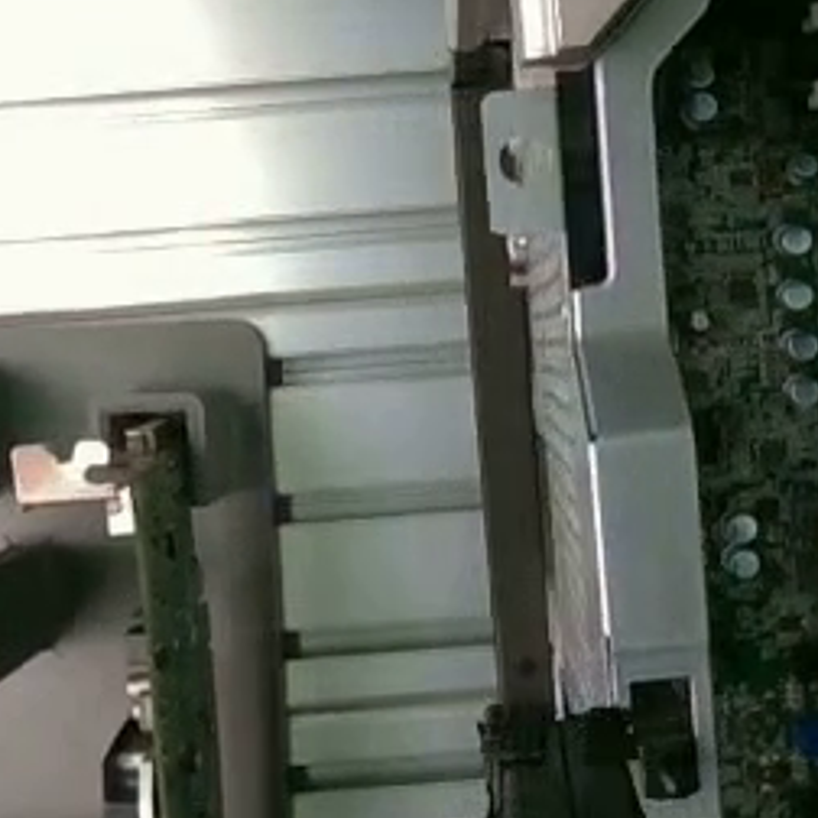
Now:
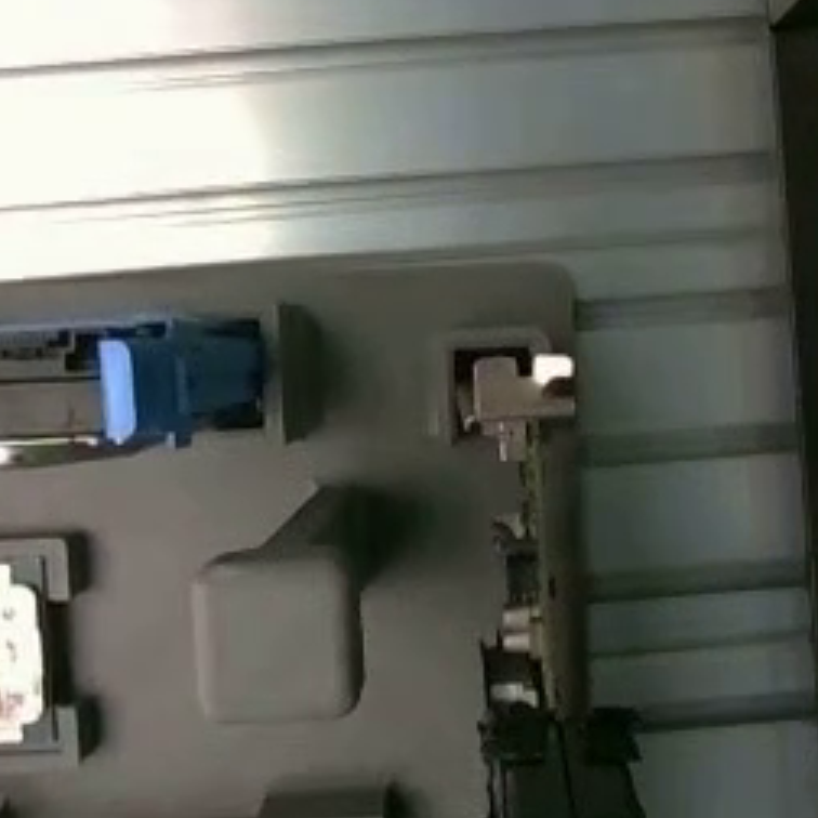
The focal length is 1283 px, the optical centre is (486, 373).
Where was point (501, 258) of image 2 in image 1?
[195, 315]
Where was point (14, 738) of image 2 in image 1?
out of view
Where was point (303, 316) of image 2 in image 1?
out of view
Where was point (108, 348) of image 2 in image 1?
out of view
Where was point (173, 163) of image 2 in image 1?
out of view
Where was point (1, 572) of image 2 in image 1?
out of view
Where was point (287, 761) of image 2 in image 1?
out of view
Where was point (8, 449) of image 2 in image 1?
out of view
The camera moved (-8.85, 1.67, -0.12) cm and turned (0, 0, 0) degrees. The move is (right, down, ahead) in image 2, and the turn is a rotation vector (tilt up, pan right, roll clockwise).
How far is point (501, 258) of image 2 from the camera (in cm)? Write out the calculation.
In image 1: (195, 315)
Lens distortion: small
With the camera's turn undone = (195, 315) rotated by (0, 0, 0) degrees = (195, 315)
Shift in x = 195 - 501 = -306 px
Pixels from centre = 195 - 486 = -291 px
Depth = (focal length · move right - pixels from centre · move ahead) / shift = (1283 · (-8.85) - (-291) · (-0.12)) / (-306) = (-11354.55 - 34.92) / (-306) = -11389.47 / (-306) = 37.2 cm
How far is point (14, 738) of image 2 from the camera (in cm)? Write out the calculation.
In image 1: out of view, so can't triangulate
Estimated depth ≈ 35.2 cm
